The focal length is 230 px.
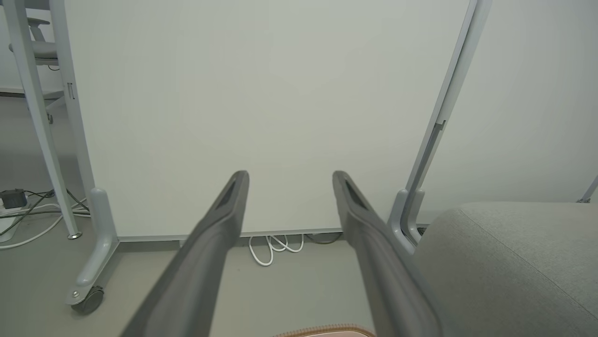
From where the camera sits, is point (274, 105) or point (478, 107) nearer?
point (274, 105)

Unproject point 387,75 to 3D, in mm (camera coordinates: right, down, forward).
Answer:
(252, -243, 640)

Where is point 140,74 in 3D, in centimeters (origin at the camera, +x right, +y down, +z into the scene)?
(-35.9, -20.0, 51.1)

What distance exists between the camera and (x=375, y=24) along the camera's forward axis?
0.577 metres

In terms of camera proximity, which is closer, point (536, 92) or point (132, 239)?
point (132, 239)

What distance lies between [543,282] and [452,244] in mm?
178

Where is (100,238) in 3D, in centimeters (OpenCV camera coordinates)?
(-55.9, 21.4, 62.4)

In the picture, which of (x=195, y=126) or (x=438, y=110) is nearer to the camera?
(x=195, y=126)

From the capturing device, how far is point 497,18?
63.8 cm

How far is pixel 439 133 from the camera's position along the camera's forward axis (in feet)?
2.515

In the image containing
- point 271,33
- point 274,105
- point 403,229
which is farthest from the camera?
point 403,229

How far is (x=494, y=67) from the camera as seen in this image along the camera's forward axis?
27.76 inches

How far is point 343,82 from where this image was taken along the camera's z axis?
62.0 cm

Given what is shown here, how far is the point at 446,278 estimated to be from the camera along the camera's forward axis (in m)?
0.536

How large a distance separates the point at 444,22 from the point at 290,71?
45.2 cm

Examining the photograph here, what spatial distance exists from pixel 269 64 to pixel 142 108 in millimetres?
325

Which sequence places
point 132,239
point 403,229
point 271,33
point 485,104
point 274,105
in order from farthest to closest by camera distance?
point 403,229 → point 485,104 → point 132,239 → point 274,105 → point 271,33

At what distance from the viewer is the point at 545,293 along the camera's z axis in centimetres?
35.7

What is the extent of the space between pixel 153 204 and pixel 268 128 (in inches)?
15.48

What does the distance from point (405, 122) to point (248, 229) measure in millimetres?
606

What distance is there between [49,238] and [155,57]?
72.7 cm

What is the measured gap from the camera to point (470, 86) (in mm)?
716

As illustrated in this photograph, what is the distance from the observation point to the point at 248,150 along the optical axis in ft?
2.098
